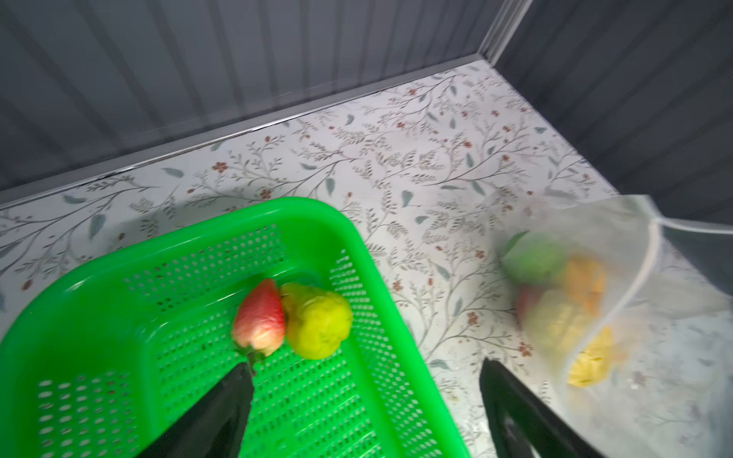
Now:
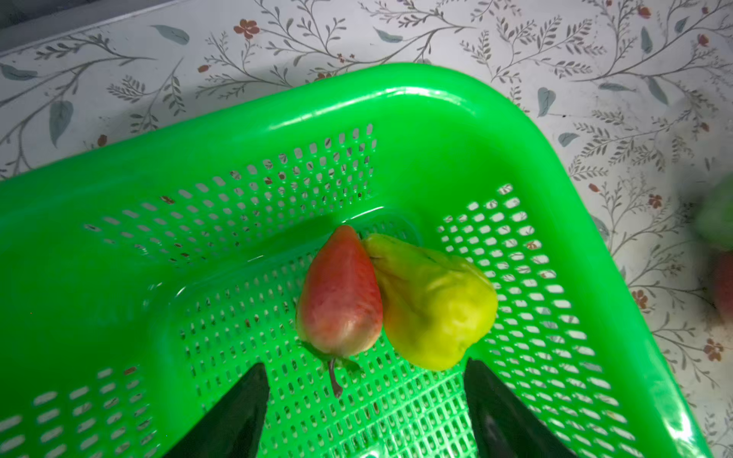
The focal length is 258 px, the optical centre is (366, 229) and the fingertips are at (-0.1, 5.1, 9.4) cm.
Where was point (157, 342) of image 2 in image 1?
[141, 362]
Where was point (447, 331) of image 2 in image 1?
[311, 327]
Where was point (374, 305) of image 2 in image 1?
[276, 319]
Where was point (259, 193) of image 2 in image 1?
[215, 261]
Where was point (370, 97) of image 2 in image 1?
[268, 213]
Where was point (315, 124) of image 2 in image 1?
[243, 226]
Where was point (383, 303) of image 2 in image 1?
[285, 320]
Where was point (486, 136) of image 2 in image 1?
[329, 227]
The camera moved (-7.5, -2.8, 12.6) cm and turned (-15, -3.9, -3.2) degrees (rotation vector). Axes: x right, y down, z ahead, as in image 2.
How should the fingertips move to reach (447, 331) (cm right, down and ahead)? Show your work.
Match in image 1: (311, 327)
Lens distortion: small
With the camera's turn undone = (311, 327) rotated by (15, 3.9, 3.2) degrees = (329, 252)
Shift in x = 329 - 447 = -118 px
Pixels from centre = 329 - 366 = -37 px
Depth = (focal length * move right - pixels from centre * move ahead) / shift = (258 * (-7.5) - (-37) * 12.6) / (-118) = (-1935 - (-466.2)) / (-118) = -1468.8 / (-118) = 12.4 cm
Right of the camera: about 3.9 cm
Down from the camera: about 4.6 cm
Offset = (right, down, depth) - fingertips = (3.9, 4.6, 12.4) - (-0.1, 5.1, 9.4) = (4.0, -0.5, 3.0) cm
Would closing now pinch that exact spot? no
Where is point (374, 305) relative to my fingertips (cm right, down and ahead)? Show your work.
Match in image 1: (276, 319)
Lens distortion: small
With the camera's turn undone = (276, 319) rotated by (15, 3.9, 3.2) degrees = (297, 243)
Shift in x = 297 - 374 = -77 px
Pixels from centre = 297 - 366 = -69 px
Depth = (focal length * move right - pixels from centre * move ahead) / shift = (258 * (-7.5) - (-69) * 12.6) / (-77) = (-1935 - (-869.4)) / (-77) = -1065.6 / (-77) = 13.8 cm
Right of the camera: about 0.4 cm
Down from the camera: about 3.8 cm
Offset = (right, down, depth) - fingertips = (0.4, 3.8, 13.8) - (-0.1, 5.1, 9.4) = (0.5, -1.3, 4.4) cm
Would closing now pinch that exact spot? no
